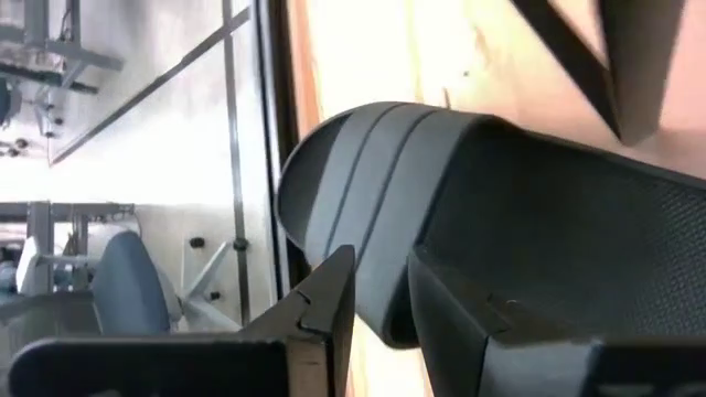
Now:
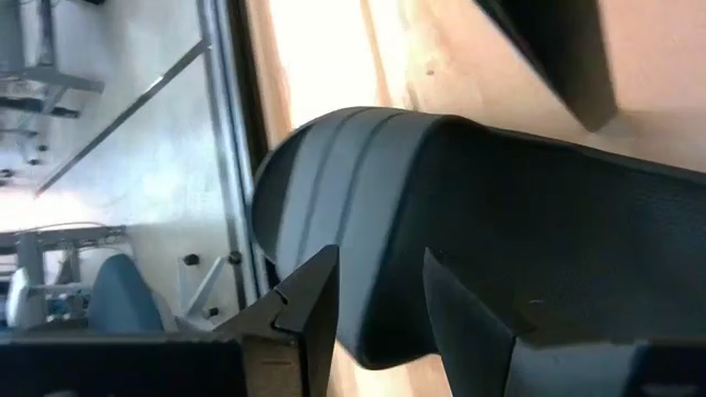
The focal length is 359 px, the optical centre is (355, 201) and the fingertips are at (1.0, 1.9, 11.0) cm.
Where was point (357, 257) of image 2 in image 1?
[389, 246]
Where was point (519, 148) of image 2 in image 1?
[552, 152]
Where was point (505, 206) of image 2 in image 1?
[535, 207]
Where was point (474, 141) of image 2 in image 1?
[510, 142]
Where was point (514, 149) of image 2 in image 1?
[549, 153]
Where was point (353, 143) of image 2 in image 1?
[392, 137]
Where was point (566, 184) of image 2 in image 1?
[598, 191]
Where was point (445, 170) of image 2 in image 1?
[479, 168]
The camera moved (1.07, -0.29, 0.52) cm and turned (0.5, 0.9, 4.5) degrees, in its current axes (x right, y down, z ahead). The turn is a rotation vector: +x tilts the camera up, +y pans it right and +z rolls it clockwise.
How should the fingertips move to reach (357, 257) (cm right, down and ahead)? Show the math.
In image 1: (389, 246)
Lens distortion: small
Without the rotation = (389, 246) rotated by (-0.5, -0.9, -4.5) degrees = (387, 247)
Shift in x = 387 - 357 = 30 px
Pixels from centre = 387 - 355 = 32 px
Depth = (focal length × move right - pixels from centre × move ahead) / shift = (359 × 1.07 - 32 × 0.52) / 30 = (384.13 - 16.64) / 30 = 367.49 / 30 = 12.2 cm
Right of the camera = (x - centre x) × depth / focal length = (357 - 355) × 12.2 / 359 = 0.1 cm
Down from the camera = (y - centre y) × depth / focal length = (257 - 201) × 12.2 / 359 = 1.9 cm
From the fingertips = (right, down, depth) - fingertips = (0.1, 1.9, 12.2) - (1.0, 1.9, 11.0) = (-0.9, 0.0, 1.2) cm
Is that point where the fingertips would close? maybe
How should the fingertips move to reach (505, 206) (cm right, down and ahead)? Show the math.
In image 1: (535, 207)
Lens distortion: small
Without the rotation = (535, 207) rotated by (-0.5, -0.9, -4.5) degrees = (528, 196)
Shift in x = 528 - 505 = 23 px
Pixels from centre = 528 - 355 = 173 px
Depth = (focal length × move right - pixels from centre × move ahead) / shift = (359 × 1.07 - 173 × 0.52) / 23 = (384.13 - 89.96) / 23 = 294.17 / 23 = 12.8 cm
Right of the camera = (x - centre x) × depth / focal length = (505 - 355) × 12.8 / 359 = 5.3 cm
Down from the camera = (y - centre y) × depth / focal length = (206 - 201) × 12.8 / 359 = 0.2 cm
From the fingertips = (right, down, depth) - fingertips = (5.3, 0.2, 12.8) - (1.0, 1.9, 11.0) = (4.3, -1.7, 1.8) cm
Is that point where the fingertips would close? no
